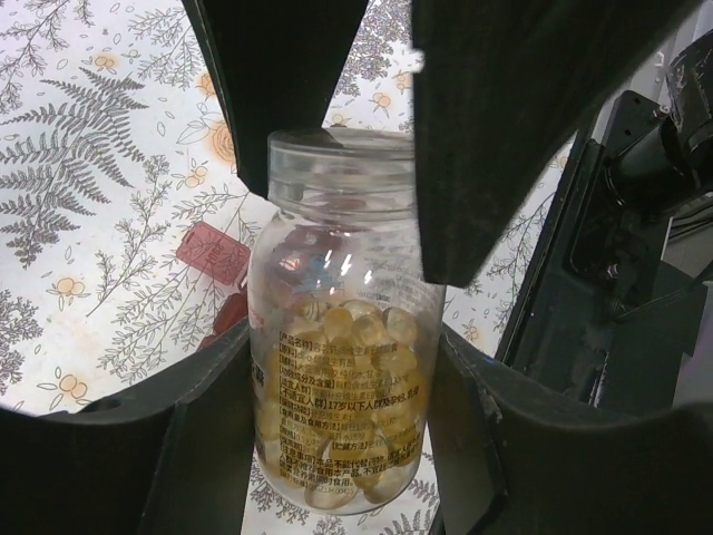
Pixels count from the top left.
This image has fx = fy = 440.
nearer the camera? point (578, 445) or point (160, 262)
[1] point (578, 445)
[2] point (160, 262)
1
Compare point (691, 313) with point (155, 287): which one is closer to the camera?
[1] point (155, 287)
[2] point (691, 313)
1
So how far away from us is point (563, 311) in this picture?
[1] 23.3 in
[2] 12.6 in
2
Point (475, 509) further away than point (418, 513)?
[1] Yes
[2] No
2
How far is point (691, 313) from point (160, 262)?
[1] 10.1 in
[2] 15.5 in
2
